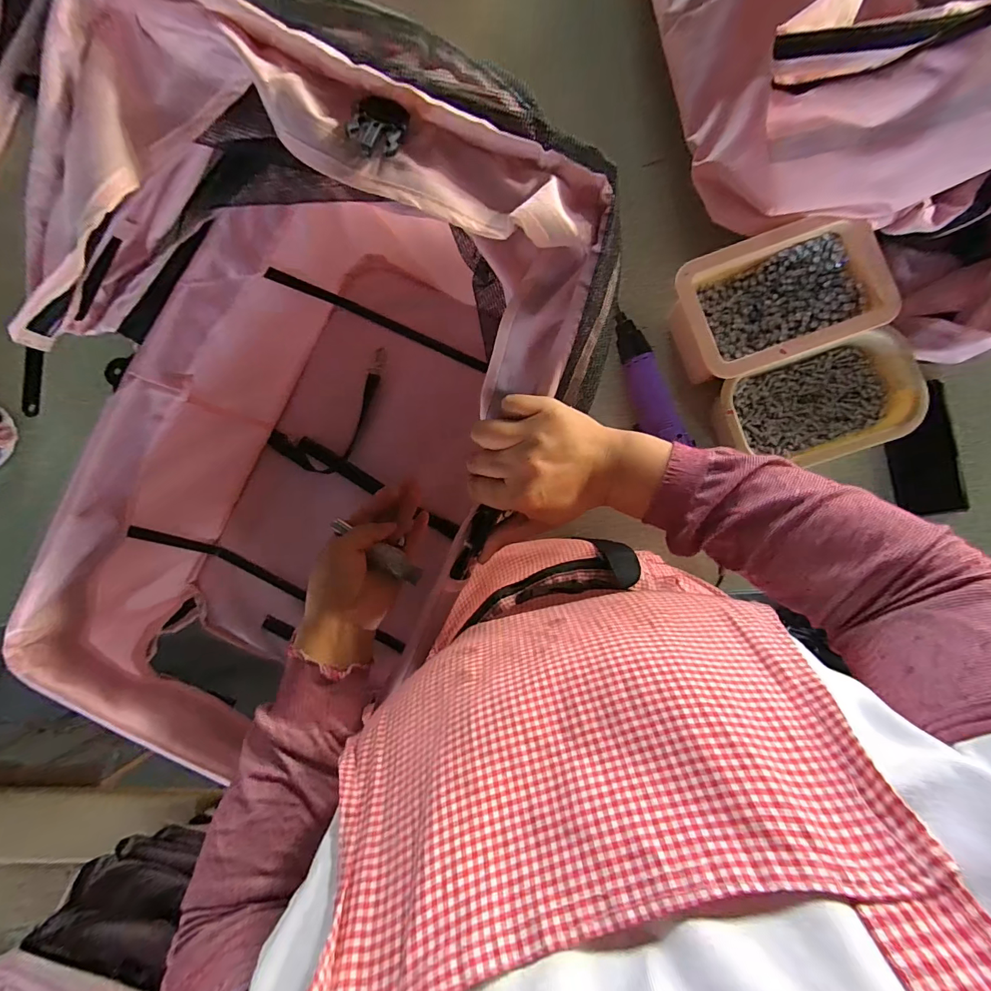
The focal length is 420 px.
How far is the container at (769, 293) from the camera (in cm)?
49.7
